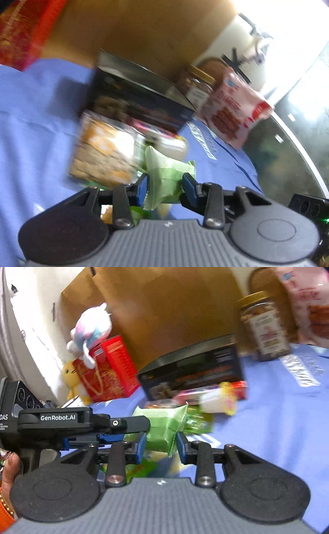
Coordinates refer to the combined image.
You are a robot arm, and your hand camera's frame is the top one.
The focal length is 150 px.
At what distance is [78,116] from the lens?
0.196 meters

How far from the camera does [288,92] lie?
526 mm

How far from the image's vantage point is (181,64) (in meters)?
0.428

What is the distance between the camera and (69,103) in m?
0.198

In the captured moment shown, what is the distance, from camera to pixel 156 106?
242 millimetres

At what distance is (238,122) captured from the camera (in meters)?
0.485

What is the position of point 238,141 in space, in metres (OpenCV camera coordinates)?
(0.259, 0.002, 0.532)

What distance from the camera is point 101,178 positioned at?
5.85 inches

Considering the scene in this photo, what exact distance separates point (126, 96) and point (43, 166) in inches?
5.68

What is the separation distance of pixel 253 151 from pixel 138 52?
0.634 meters

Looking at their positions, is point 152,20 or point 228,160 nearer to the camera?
point 152,20

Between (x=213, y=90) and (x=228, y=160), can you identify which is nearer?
(x=228, y=160)

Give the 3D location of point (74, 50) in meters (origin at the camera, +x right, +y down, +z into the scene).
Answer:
(-0.236, -0.229, 0.278)

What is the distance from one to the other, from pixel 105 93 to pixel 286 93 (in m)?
0.742

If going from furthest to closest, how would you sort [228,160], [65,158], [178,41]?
[228,160] > [178,41] > [65,158]

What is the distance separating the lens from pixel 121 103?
212 millimetres

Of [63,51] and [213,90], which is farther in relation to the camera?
[213,90]

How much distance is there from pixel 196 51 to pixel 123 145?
0.378 m

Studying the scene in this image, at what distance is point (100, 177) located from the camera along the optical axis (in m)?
0.148

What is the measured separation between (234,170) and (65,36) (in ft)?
1.906

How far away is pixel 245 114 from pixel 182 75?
0.249 m

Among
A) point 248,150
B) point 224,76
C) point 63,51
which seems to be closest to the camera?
point 63,51

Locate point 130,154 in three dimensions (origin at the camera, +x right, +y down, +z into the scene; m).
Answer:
(-0.047, 0.017, 0.186)
